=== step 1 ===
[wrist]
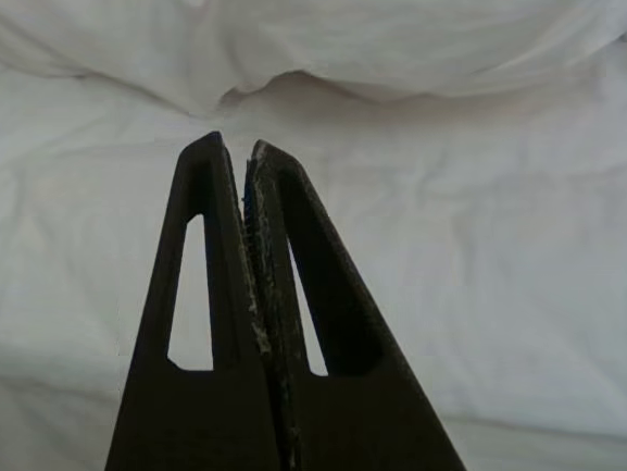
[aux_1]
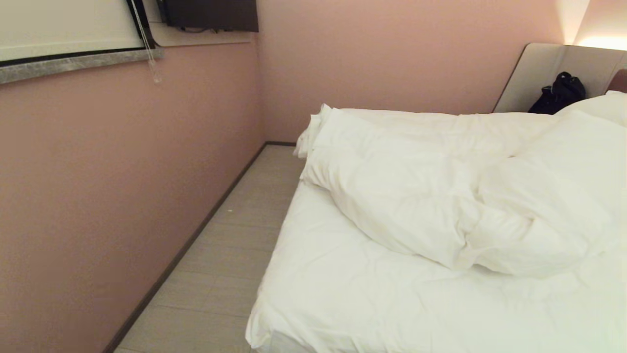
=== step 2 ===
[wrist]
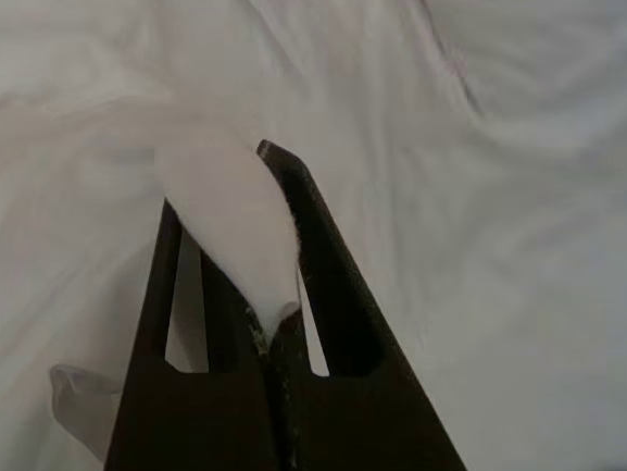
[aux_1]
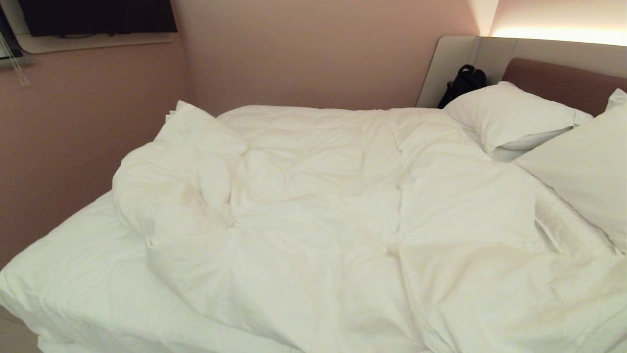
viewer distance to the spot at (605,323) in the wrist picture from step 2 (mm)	470
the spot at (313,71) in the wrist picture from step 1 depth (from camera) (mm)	414
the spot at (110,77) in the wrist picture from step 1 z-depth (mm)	535
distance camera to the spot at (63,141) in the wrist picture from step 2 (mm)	416
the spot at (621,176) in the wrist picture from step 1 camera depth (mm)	527
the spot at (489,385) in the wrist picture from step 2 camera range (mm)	455
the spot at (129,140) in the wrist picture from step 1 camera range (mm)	494
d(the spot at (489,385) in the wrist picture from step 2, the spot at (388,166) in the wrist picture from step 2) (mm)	150
